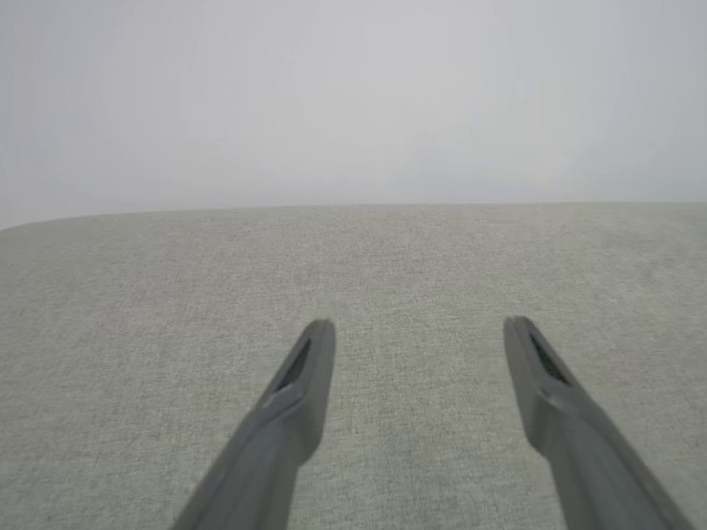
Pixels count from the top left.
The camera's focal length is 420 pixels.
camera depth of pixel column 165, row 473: 18.8 cm.
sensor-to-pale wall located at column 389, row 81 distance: 48.9 cm.
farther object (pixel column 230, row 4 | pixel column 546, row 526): Pixel column 230, row 4.
